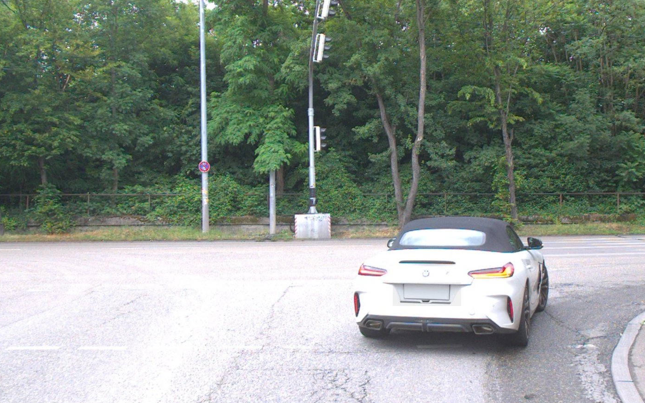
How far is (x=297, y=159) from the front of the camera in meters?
33.1

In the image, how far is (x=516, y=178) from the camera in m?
30.5

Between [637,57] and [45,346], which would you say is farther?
[637,57]

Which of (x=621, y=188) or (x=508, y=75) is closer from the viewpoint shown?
(x=508, y=75)

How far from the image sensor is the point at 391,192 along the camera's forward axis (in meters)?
31.9

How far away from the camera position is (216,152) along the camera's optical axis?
33.4 meters

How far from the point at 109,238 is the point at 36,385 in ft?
78.6

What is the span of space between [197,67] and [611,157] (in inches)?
763

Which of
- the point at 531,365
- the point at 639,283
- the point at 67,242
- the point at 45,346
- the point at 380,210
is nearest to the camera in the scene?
the point at 531,365

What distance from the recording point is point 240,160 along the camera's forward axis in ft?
111

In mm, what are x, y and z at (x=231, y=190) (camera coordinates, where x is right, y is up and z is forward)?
(-3798, 441, 31620)

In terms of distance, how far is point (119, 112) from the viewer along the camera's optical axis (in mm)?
31222

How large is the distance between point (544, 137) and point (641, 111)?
7968 millimetres

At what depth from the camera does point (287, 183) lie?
33.2m

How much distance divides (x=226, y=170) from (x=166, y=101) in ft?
22.9

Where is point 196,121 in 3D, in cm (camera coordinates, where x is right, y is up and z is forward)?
(-566, 344, 3407)

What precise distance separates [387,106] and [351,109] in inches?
83.1

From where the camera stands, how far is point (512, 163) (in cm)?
3043

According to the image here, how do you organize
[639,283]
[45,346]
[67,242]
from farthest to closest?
[67,242] > [639,283] > [45,346]

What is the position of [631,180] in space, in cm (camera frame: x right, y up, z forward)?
(1345, 87, 3177)

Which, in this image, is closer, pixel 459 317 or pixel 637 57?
pixel 459 317

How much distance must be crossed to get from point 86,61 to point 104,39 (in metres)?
1.15

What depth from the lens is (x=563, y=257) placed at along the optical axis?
18.9m
